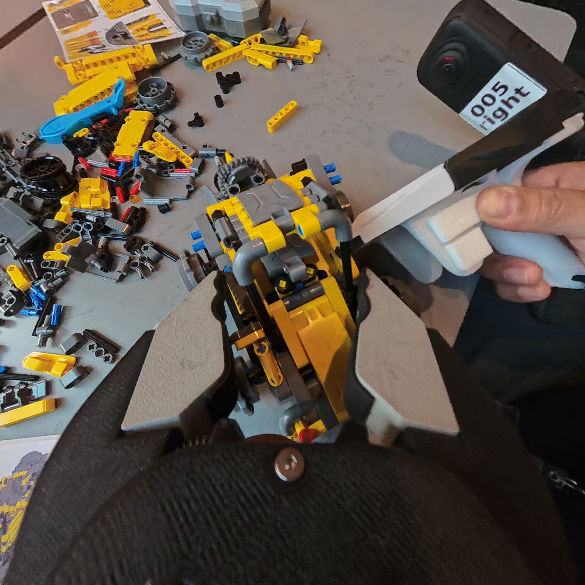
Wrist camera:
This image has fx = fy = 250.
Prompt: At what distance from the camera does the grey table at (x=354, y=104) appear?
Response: 9.8 inches

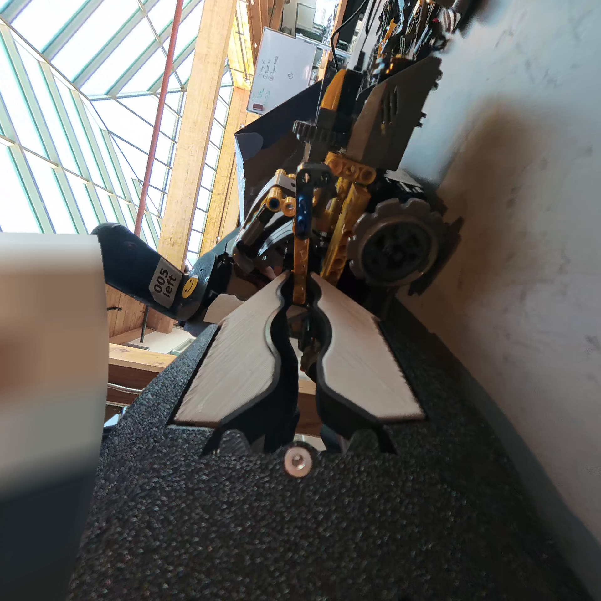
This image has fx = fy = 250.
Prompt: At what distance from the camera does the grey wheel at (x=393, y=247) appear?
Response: 4.1 inches

